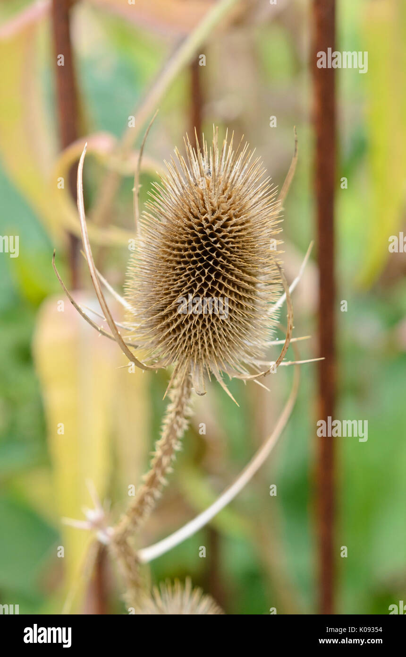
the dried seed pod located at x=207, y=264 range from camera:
247 mm
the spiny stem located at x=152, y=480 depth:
244 mm
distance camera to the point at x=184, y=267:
241 mm
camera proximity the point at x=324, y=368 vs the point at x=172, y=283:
The point at x=172, y=283
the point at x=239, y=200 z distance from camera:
239 mm
